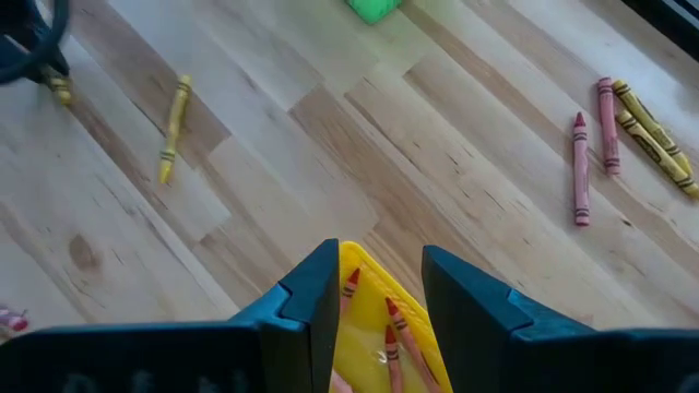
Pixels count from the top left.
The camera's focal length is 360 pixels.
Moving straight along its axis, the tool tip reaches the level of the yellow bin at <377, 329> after 11.7 cm.
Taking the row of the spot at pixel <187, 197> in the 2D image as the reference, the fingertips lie below it.
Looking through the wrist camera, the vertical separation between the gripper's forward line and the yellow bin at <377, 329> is 12.9 cm down.
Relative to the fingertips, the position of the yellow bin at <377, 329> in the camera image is lower.
